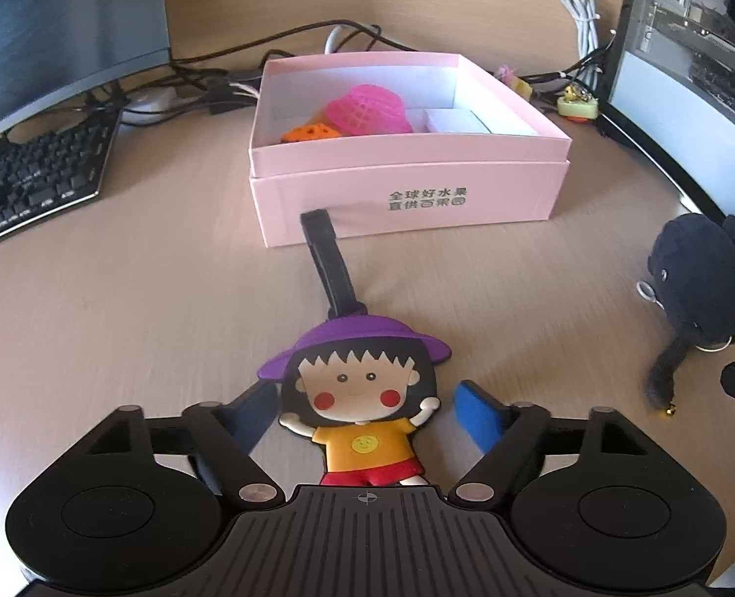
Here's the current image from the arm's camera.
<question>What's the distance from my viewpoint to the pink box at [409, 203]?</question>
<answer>About 202 mm</answer>
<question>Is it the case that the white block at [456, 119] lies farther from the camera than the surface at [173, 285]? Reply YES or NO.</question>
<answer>YES</answer>
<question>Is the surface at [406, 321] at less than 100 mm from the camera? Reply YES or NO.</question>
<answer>NO</answer>
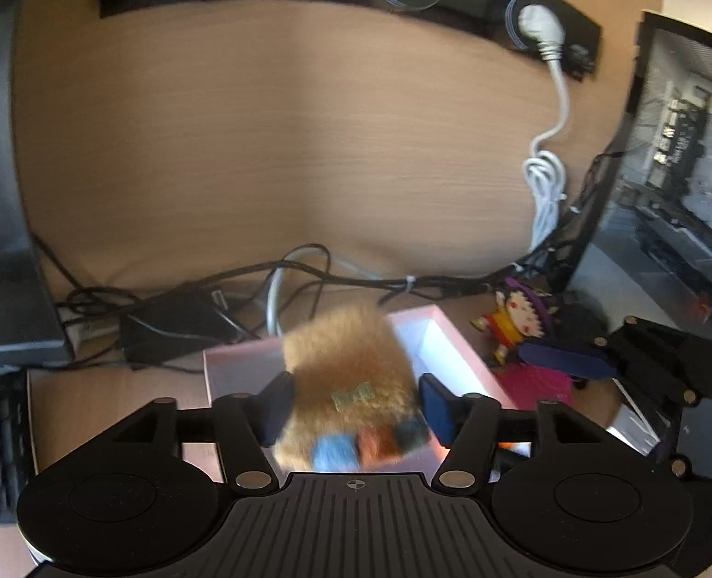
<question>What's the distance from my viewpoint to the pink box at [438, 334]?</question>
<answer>About 289 mm</answer>
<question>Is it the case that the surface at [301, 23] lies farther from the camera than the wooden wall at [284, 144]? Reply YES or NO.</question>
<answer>NO</answer>
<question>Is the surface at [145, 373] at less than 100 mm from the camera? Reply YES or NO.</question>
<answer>NO</answer>
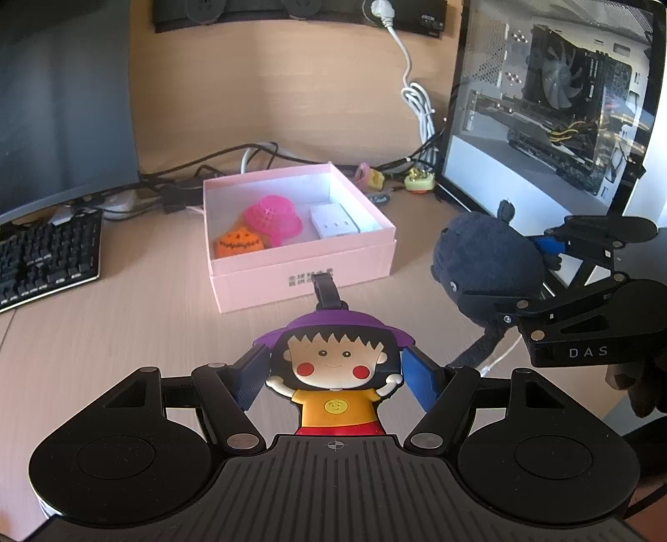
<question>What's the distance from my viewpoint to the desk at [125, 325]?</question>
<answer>About 271 mm</answer>
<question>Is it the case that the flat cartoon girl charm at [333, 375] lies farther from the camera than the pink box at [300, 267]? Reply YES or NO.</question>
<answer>NO</answer>
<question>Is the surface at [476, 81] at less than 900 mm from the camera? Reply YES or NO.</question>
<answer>YES</answer>
